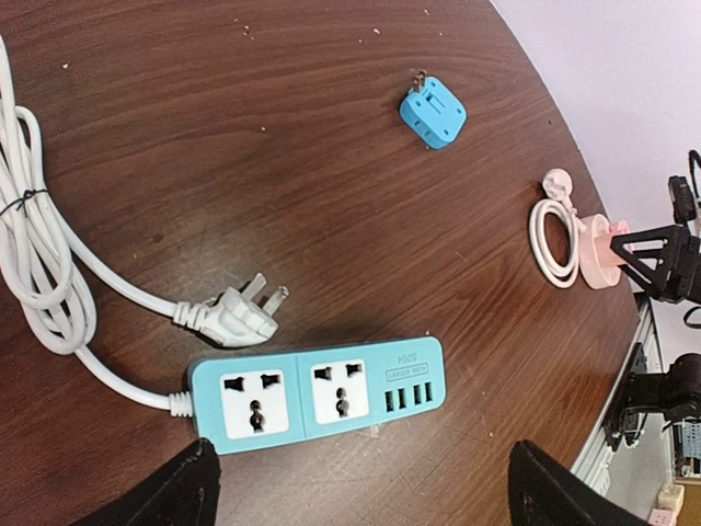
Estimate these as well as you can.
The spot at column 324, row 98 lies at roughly 268 mm from the camera.
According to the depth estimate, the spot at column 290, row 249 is 233 mm from the camera.
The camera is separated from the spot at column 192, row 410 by 170 mm.
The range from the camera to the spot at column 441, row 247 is 300 mm.
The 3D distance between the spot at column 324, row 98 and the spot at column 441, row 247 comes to 154 mm.
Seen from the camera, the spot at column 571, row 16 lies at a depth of 438 mm.
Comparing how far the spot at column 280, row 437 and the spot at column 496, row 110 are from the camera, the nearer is the spot at column 280, row 437.
